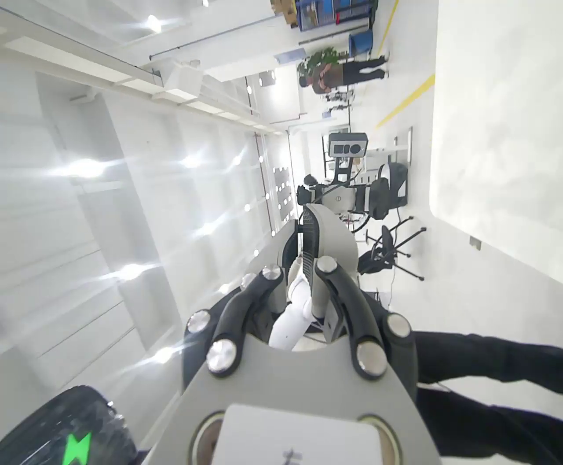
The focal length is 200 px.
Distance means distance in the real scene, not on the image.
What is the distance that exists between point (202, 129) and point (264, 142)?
2370 millimetres

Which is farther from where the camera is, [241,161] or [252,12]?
[241,161]

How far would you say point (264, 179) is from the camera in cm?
720.8

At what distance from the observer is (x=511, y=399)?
108.9 centimetres

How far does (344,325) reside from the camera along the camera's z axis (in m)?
0.073

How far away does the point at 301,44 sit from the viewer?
168.37 inches

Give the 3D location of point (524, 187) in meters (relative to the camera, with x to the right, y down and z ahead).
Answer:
(0.313, -0.041, 0.271)

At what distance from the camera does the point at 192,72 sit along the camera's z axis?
169.40 inches

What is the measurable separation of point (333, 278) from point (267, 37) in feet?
19.158

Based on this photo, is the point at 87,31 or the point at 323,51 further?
the point at 323,51

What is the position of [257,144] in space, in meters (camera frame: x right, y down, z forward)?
(-1.477, -2.668, 7.114)

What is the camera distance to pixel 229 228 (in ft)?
19.336

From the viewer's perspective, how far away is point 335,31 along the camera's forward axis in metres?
4.173

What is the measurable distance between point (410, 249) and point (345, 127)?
519.9 cm

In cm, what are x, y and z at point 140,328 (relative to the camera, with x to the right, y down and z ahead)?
(-326.5, 228.0, 403.4)

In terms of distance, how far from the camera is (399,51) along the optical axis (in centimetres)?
291.7

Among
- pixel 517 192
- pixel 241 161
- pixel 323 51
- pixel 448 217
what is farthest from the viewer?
pixel 241 161

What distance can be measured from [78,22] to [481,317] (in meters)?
6.358

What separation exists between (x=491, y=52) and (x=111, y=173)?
17.324 ft

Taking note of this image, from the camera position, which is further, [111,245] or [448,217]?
[111,245]

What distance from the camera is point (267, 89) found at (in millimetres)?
6560

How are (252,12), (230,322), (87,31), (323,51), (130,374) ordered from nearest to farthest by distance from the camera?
(230,322)
(87,31)
(130,374)
(252,12)
(323,51)

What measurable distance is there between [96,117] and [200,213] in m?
2.566
